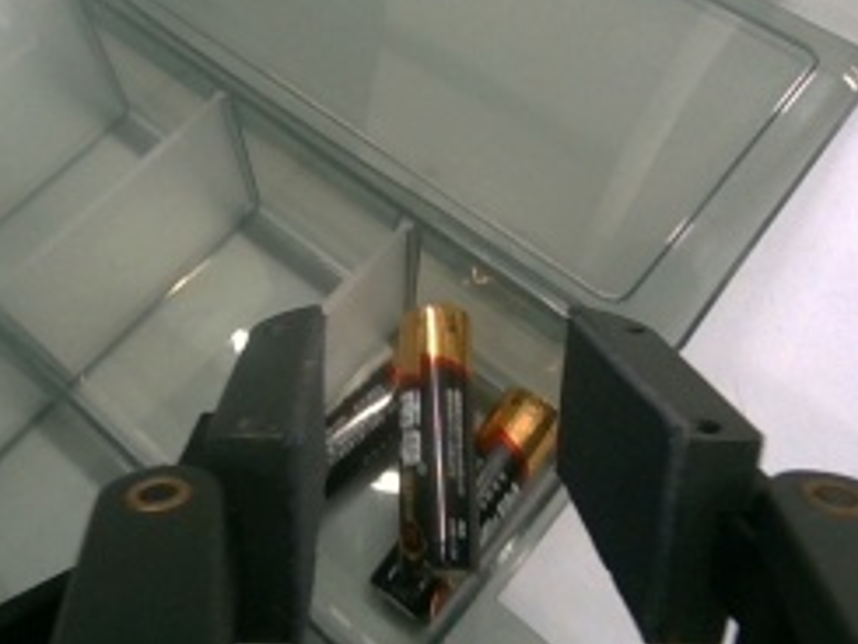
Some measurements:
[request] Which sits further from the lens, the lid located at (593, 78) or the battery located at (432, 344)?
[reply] The lid.
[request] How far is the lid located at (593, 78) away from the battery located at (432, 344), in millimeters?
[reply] 104 millimeters.
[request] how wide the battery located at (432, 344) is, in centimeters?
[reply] 1.2 centimeters.
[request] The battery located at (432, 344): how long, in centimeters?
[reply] 4.8 centimeters.
